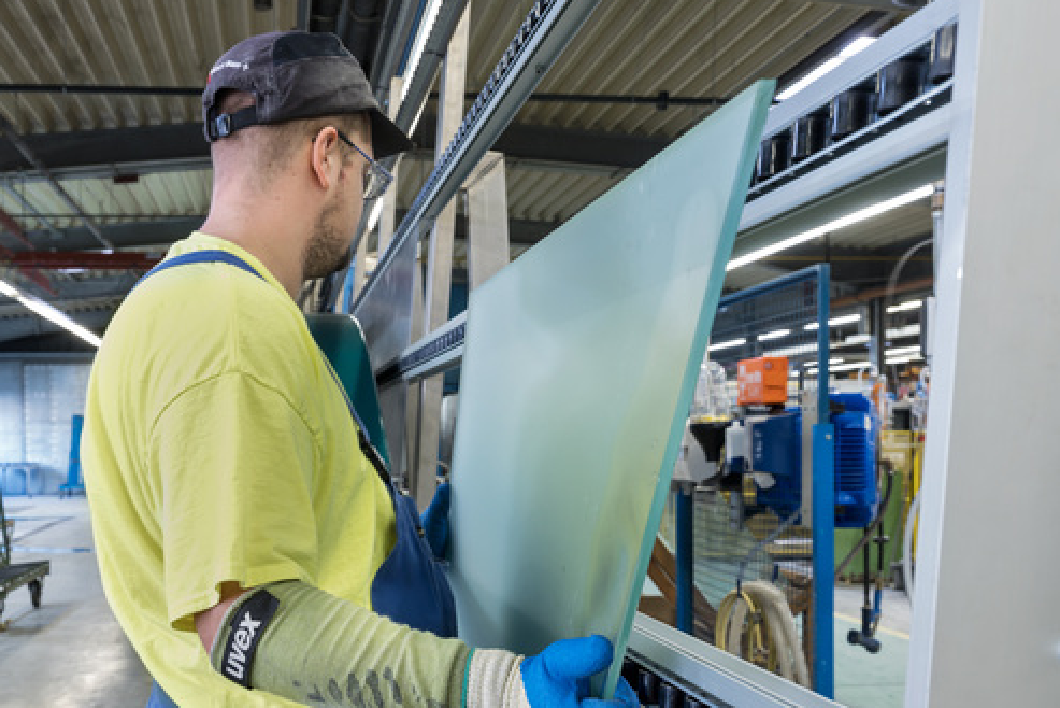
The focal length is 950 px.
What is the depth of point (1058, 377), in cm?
67.9
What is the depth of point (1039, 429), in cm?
68.0
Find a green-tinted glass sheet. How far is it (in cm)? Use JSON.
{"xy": [583, 437], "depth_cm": 109.8}
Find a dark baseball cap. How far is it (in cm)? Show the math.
Pixel: (295, 87)
Endpoints: (207, 74), (407, 136)
Apparent size = √((407 - 207)² + (136 - 74)²) = 209 px
Physical size ≈ 28.1 cm
Depth = focal length · physical size / apparent size = 950 · 28.1 / 209 = 127.7 cm
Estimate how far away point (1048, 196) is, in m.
0.67
